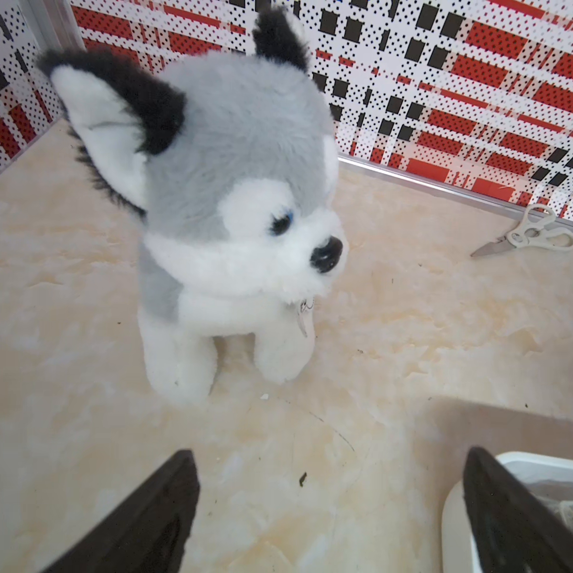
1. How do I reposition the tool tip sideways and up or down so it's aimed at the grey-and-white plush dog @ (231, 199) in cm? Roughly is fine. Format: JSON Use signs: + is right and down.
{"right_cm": -4, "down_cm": -6}
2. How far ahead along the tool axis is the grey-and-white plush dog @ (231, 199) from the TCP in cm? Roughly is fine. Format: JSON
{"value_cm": 7}
